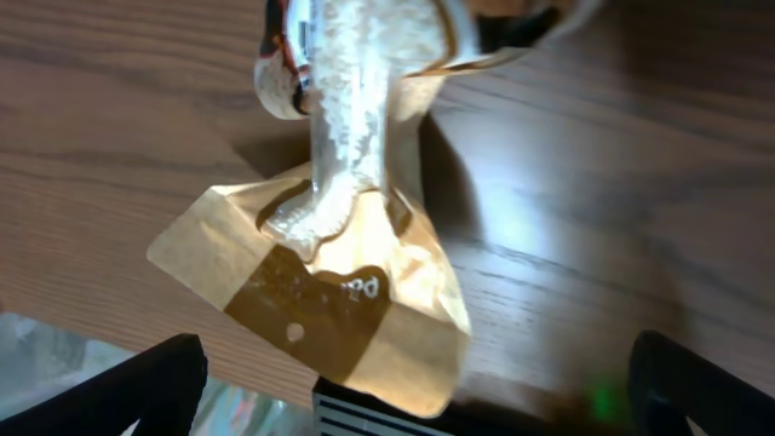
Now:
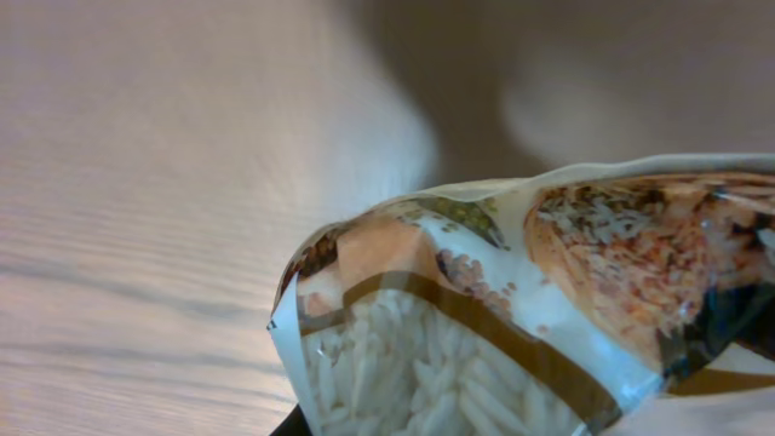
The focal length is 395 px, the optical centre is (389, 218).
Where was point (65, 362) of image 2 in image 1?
[78, 175]
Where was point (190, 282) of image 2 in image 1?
[196, 63]
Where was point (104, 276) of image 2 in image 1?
[103, 60]
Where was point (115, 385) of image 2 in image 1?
[128, 203]
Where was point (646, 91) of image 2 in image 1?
out of view
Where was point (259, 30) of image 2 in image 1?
out of view
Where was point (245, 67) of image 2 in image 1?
out of view
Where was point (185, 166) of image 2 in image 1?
out of view
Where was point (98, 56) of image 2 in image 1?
out of view
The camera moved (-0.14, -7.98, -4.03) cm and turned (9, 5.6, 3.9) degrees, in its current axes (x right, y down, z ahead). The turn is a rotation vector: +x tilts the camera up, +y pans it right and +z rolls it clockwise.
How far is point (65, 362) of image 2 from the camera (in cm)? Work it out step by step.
Match in image 1: (78, 175)
Lens distortion: small
Without the rotation = (78, 175) rotated by (-9, -5.6, -3.9) degrees = (10, 261)
Shift in y = 261 - 362 = -101 px
Pixels from centre = 261 - 218 = 43 px
Depth = (focal length × move down - pixels from centre × move ahead) / shift = (395 × (-7.98) - 43 × (-4.03)) / (-101) = (-3152.1 - (-173.29)) / (-101) = -2978.81 / (-101) = 29.5 cm
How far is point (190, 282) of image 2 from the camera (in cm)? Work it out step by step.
Match in image 1: (196, 63)
Lens distortion: small
Without the rotation = (196, 63) rotated by (-9, -5.6, -3.9) degrees = (148, 139)
Shift in y = 139 - 282 = -143 px
Pixels from centre = 139 - 218 = -79 px
Depth = (focal length × move down - pixels from centre × move ahead) / shift = (395 × (-7.98) - (-79) × (-4.03)) / (-143) = (-3152.1 - 318.37) / (-143) = -3470.47 / (-143) = 24.3 cm
